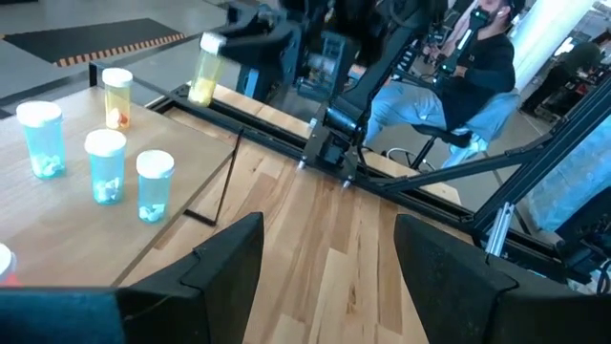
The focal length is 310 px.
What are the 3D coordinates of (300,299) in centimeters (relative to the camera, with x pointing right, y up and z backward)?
(-1.0, -17.1, -42.3)

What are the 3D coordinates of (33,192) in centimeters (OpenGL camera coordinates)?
(-22.3, -1.5, -24.9)

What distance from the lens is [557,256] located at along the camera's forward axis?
2.338 ft

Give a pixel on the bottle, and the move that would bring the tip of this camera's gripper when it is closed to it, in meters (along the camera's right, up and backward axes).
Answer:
(204, 77), offset (-0.109, 0.112, -0.188)

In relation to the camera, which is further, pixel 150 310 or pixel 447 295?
pixel 447 295

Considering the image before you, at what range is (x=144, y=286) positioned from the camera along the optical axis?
0.189 ft

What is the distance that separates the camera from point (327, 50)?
0.31 meters

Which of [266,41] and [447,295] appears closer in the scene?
[447,295]

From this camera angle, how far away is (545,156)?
557mm

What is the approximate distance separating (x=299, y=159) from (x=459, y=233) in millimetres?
388

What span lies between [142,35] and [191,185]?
127.69 inches

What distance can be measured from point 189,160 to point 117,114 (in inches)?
3.63

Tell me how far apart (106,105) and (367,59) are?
284 mm

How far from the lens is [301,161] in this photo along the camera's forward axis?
26.24 inches

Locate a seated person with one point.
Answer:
(477, 66)

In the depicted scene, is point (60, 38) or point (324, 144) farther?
point (60, 38)

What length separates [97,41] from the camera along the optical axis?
2519mm

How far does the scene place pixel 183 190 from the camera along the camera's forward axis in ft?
1.00

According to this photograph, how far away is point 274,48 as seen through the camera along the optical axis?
0.30m
